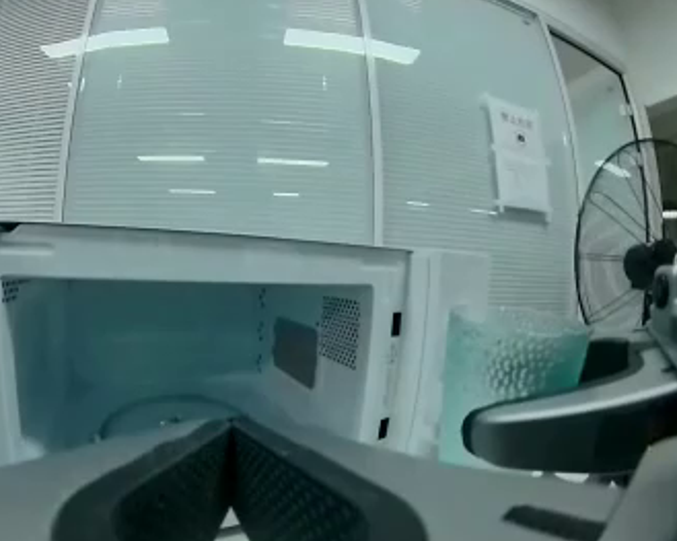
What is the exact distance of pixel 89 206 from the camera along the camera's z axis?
77.8cm

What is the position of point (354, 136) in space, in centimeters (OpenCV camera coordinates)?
(7.2, -45.5, 105.4)

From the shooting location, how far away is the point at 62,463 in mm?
49

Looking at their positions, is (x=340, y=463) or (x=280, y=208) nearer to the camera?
(x=340, y=463)

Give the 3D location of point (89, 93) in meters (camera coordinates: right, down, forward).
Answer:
(-0.825, -0.656, 0.763)

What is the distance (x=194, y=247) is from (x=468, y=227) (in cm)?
117.7

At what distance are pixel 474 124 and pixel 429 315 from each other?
1212mm

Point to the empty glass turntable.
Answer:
[165,418]

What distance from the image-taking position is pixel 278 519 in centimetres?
7.7

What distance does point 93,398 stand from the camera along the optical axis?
11.75 inches

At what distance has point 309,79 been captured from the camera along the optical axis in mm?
1007

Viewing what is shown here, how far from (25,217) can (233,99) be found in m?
0.857

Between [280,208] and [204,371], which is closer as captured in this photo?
[204,371]

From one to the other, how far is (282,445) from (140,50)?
130.5 cm

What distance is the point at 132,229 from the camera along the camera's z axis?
15.6 cm

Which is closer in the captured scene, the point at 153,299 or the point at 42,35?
the point at 153,299

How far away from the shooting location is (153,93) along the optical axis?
839mm

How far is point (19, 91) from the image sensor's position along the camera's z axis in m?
0.663
